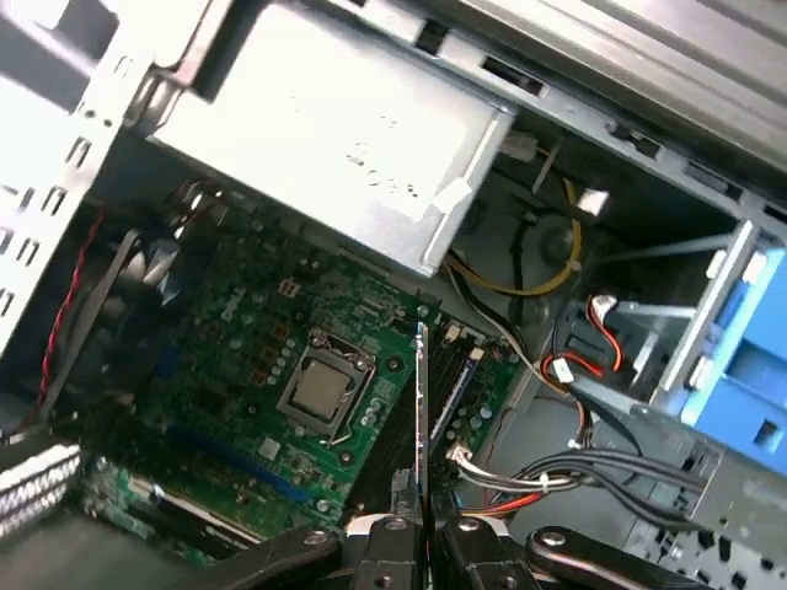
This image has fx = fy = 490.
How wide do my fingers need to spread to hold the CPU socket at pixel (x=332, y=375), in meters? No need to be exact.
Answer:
0.05 meters.
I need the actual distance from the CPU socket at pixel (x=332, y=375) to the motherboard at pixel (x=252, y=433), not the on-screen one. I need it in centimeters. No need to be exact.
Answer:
7 centimeters.
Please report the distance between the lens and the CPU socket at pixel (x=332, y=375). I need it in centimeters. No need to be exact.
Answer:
34 centimeters.
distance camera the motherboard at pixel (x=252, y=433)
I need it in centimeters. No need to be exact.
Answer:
35 centimeters.
